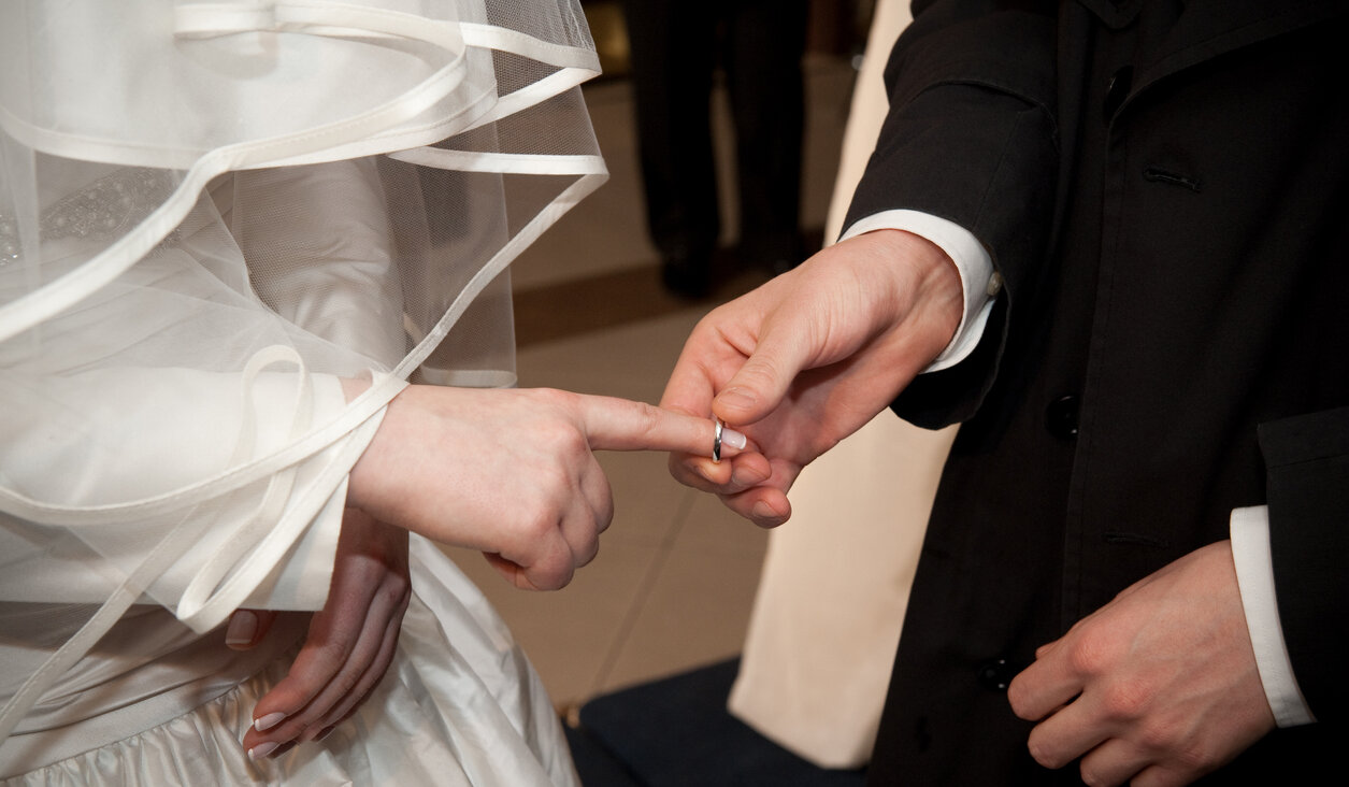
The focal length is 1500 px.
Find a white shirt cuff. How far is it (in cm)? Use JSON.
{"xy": [1264, 614], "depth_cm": 57.4}
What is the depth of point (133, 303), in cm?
53.5
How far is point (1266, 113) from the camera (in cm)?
63.2
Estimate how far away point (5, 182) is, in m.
0.52
